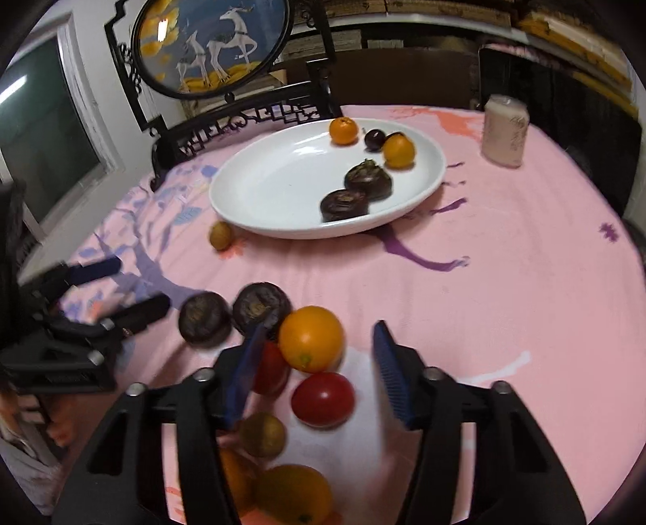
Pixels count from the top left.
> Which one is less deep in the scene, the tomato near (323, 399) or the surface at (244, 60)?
tomato near (323, 399)
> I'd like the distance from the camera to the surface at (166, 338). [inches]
6.5
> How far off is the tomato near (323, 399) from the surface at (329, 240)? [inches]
5.1
